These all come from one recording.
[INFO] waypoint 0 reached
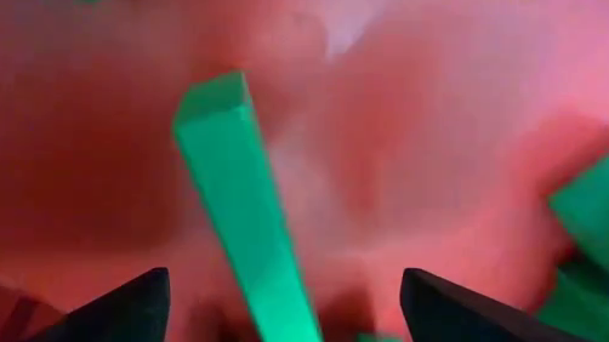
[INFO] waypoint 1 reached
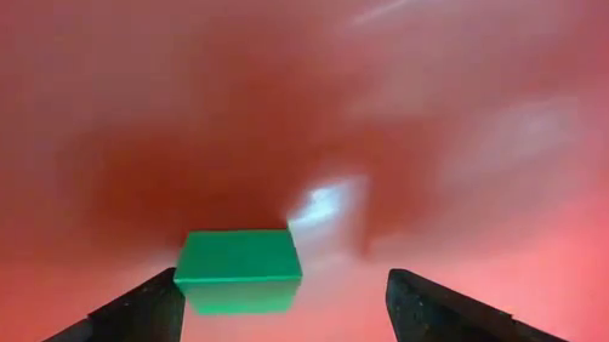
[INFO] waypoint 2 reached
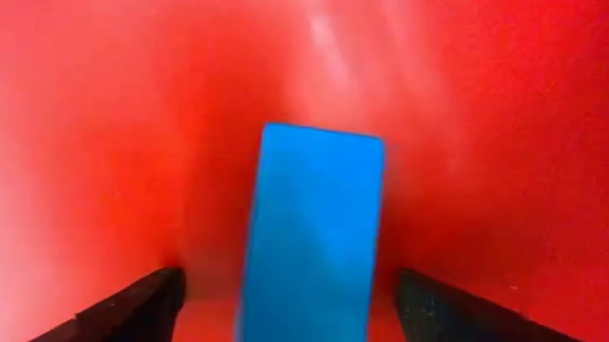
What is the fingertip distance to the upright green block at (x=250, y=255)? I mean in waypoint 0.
22mm
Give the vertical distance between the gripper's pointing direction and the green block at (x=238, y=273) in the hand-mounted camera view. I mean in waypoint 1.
up by 8mm
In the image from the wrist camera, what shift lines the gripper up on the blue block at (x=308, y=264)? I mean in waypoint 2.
right by 3mm / up by 16mm
